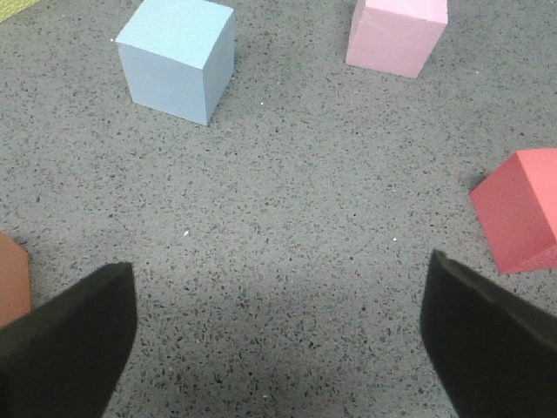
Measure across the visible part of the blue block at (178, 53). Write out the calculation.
True size ~ 8.9 cm
Edge pixels: (119, 34), (233, 71)
Size in the image = sqrt((233 - 119)**2 + (71 - 34)**2) = 120 px
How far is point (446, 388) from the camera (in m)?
0.092
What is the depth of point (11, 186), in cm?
28.4
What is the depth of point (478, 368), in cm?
8.2
